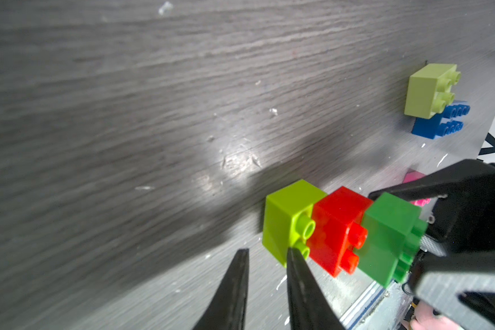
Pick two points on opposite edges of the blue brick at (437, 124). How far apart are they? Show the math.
Actual size ≈ 6.1 cm
Edge pixels: (414, 134), (469, 111)
Size in the image = √((469 - 414)² + (134 - 111)²) = 60 px
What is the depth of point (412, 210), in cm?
9.8
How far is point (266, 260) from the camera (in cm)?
12.8
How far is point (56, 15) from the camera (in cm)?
4.6
